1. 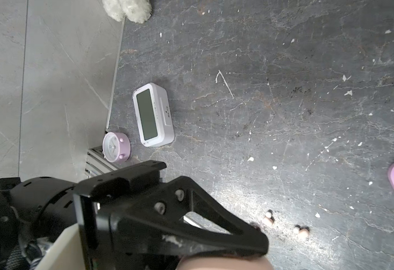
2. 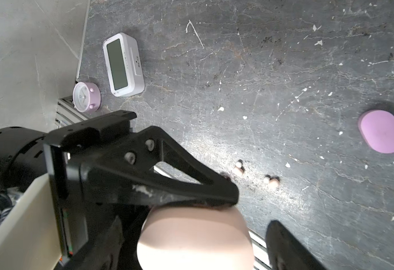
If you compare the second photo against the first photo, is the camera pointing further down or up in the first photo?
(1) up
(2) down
(1)
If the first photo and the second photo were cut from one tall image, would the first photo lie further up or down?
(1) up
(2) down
(1)
